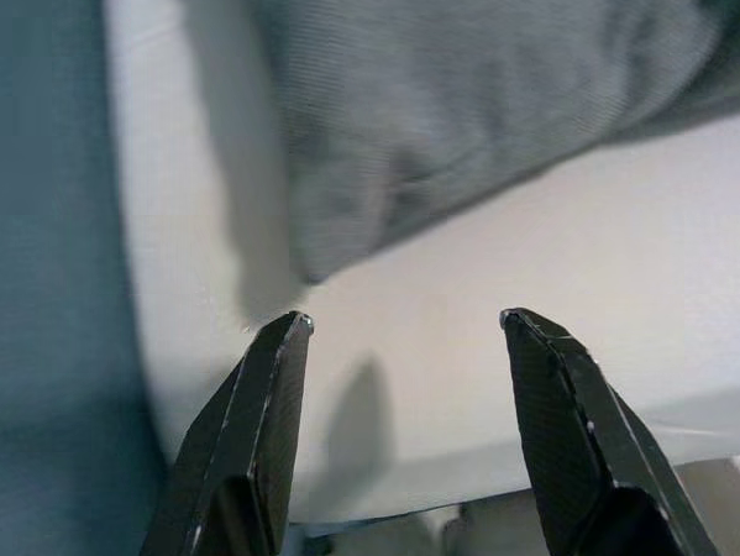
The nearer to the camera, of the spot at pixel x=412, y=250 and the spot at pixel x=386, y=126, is the spot at pixel x=386, y=126.
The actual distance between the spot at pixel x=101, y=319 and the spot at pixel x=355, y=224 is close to 96 mm.
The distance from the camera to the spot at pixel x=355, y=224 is 134 mm.
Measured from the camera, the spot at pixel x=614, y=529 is 68 mm away.
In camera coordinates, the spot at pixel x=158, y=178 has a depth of 189 mm.
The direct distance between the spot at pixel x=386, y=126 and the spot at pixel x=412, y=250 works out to 56 mm.
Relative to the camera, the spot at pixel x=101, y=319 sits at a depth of 167 mm.
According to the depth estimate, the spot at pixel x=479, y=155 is 133 mm from the camera.
